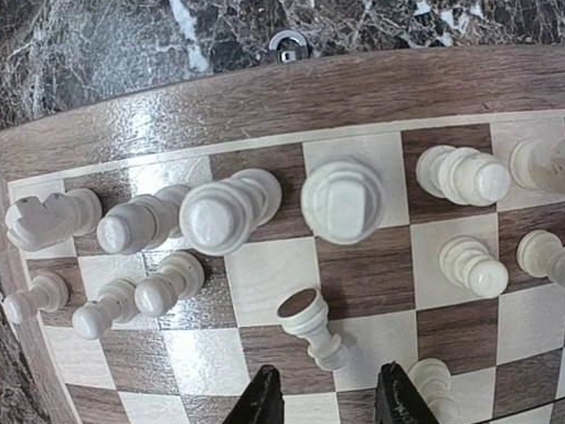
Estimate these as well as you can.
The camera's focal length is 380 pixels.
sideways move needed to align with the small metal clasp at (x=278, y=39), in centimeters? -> Left 2.0 cm
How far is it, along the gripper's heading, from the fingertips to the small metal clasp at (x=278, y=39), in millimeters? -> Approx. 85 mm
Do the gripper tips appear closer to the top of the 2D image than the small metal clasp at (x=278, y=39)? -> No
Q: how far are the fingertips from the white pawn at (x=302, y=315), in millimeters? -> Approx. 23 mm
